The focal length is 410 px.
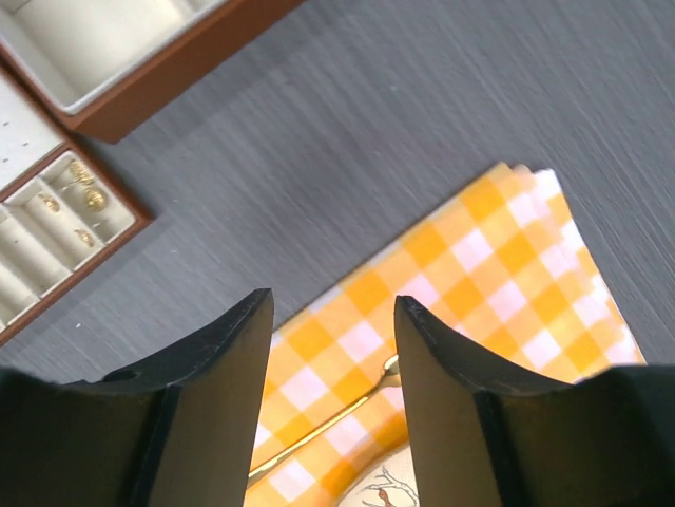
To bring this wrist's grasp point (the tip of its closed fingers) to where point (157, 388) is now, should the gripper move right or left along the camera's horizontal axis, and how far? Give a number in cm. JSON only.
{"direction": "left", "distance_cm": 2.5}

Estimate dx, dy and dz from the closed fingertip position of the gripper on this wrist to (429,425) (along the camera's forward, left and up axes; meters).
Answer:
(-0.054, -0.024, -0.022)

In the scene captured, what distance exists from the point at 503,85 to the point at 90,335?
13.10 inches

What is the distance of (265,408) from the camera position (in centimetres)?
28.9

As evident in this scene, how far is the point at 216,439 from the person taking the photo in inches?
3.39

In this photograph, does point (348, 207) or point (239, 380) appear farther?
point (348, 207)

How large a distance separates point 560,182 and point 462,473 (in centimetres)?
29.5

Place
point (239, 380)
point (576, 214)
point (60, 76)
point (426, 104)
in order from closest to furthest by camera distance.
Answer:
point (239, 380), point (60, 76), point (426, 104), point (576, 214)

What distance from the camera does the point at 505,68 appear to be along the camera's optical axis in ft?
0.963

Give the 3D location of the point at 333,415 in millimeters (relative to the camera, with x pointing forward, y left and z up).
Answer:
(299, 4, -118)

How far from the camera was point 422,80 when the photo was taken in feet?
0.935

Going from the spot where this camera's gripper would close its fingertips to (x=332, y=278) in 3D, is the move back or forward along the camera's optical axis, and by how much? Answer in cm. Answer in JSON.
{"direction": "forward", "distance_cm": 14.2}

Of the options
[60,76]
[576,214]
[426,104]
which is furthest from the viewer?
[576,214]

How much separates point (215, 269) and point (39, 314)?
0.357 ft

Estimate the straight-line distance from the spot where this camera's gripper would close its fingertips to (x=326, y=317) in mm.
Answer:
141

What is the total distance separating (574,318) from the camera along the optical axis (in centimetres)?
32.3

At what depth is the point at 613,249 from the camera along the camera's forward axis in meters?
0.326

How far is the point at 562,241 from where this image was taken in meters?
0.312

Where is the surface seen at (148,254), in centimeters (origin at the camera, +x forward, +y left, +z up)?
(26.9, 12.5, -0.1)

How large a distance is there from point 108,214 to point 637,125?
388mm

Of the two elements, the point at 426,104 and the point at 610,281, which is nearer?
the point at 426,104

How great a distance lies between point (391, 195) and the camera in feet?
0.956

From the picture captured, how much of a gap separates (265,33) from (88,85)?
4.44 inches

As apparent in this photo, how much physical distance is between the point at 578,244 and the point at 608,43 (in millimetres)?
150

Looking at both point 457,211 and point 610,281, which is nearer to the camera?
point 457,211

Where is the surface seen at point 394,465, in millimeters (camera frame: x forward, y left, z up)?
(300, -41, -155)

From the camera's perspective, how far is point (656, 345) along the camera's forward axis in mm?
344
